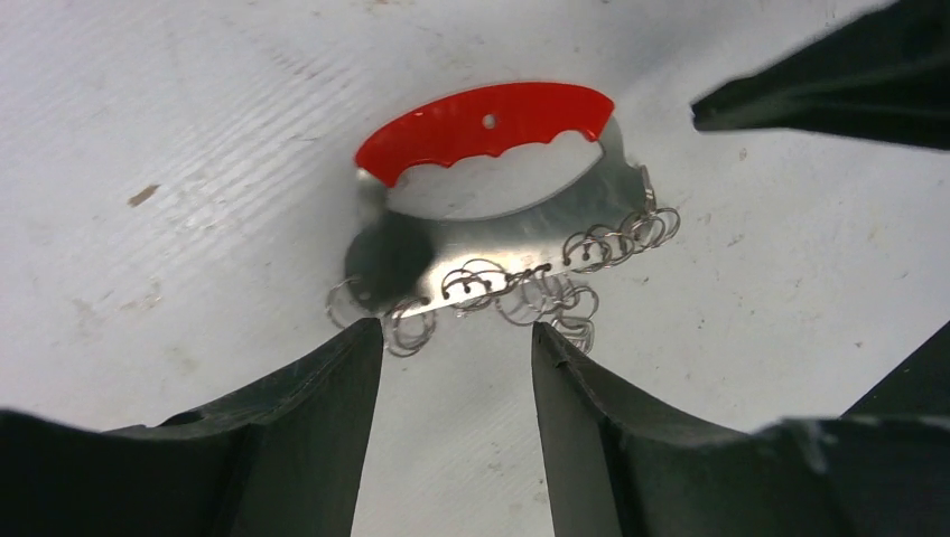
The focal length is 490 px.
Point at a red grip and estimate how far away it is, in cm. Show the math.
Position in the image: (493, 118)
Edges: (355, 155), (607, 98)
Span in pixels = √((607 - 355)² + (155 - 98)²) = 258 px
Actual span ≈ 11.7 cm
Depth = focal length × actual span / span in pixels = 490 × 11.7 / 258 = 22.2 cm
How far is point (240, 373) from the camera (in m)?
0.21
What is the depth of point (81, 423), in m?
0.20
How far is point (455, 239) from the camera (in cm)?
22.0
